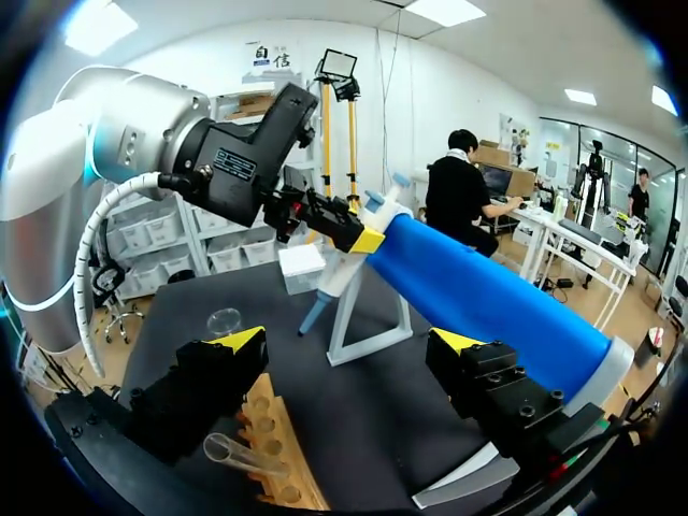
The point at (356,237) is at a depth of 18.8 cm.
From the camera's viewpoint, the closer of the point at (298,301) and the point at (454,151) is the point at (298,301).
The depth of the point at (505,339) is 10.9 cm.
Measured from the camera, the closer of the point at (155,211) and the point at (396,411) is the point at (396,411).
From the viewpoint of this photo, the point at (511,324) is 10.8 cm away.
From the point at (454,151) to the point at (356,237) it is 143.3 cm.
As the crow flies, the point at (505,339) to the point at (298,301) is 46.7 cm.
